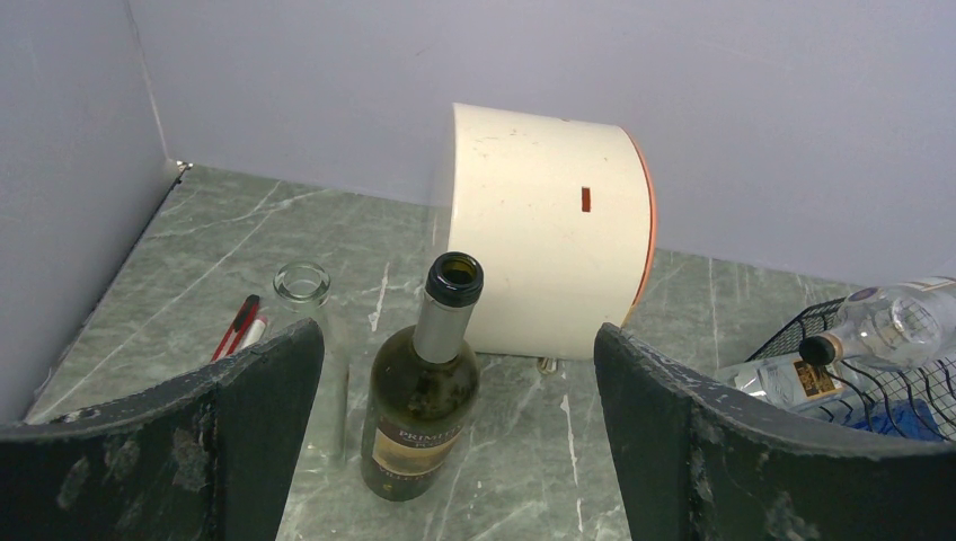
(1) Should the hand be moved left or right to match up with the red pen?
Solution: left
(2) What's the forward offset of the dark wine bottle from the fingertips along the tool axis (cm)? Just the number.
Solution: 5.4
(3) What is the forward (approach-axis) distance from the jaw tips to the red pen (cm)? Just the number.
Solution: 21.2
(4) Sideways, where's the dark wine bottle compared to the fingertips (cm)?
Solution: left: 2.7
